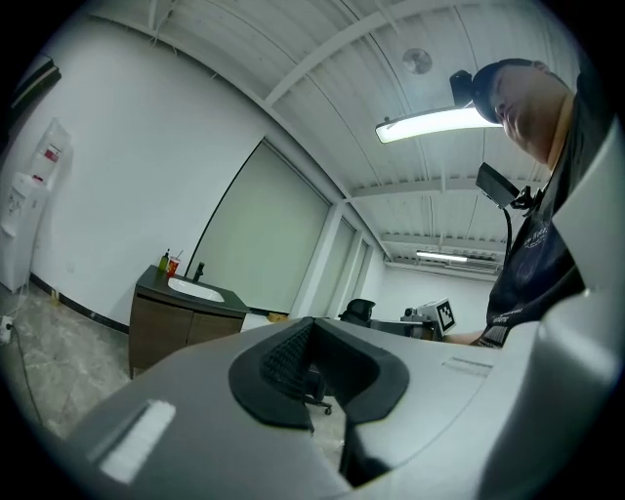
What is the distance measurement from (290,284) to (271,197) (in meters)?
1.283

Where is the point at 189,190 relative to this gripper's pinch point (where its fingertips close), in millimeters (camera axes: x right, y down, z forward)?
(-1118, -573, 941)

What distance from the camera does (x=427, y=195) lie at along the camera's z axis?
1.999 metres

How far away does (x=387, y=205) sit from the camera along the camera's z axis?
2672mm

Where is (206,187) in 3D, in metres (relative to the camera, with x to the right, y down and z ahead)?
(-1.002, -0.569, 1.153)

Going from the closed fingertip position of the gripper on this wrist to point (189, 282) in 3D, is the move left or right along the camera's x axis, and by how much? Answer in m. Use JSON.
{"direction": "left", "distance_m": 1.026}

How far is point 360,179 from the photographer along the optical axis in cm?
230.3

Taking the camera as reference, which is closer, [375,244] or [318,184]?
[318,184]

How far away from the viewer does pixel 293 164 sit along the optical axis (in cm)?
201.1

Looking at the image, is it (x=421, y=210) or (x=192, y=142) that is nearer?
(x=192, y=142)

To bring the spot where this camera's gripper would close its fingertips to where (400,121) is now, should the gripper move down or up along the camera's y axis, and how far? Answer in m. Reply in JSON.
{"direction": "up", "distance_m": 1.154}

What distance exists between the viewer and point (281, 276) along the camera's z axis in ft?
6.798

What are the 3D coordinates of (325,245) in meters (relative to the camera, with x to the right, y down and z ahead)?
(0.204, -0.052, 2.493)

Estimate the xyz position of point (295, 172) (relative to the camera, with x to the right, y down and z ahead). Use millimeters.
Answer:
(-274, -1150, 2073)

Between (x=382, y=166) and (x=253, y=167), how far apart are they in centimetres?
177.0

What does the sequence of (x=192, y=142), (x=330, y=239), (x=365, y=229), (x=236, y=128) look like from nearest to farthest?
1. (x=192, y=142)
2. (x=236, y=128)
3. (x=330, y=239)
4. (x=365, y=229)

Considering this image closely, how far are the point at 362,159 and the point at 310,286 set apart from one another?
2.087m

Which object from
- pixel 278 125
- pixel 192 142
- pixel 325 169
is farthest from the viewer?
pixel 325 169

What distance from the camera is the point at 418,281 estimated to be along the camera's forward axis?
13.705 feet

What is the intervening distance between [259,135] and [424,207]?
9.296 ft

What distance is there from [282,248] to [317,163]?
53.01 inches

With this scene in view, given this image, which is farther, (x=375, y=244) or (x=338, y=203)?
(x=375, y=244)

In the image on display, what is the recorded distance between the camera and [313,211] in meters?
2.437

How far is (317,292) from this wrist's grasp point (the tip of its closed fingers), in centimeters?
273.2

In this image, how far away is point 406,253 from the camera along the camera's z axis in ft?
14.296

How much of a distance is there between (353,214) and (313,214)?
1.002 meters

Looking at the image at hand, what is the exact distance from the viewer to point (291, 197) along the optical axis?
207.7 cm
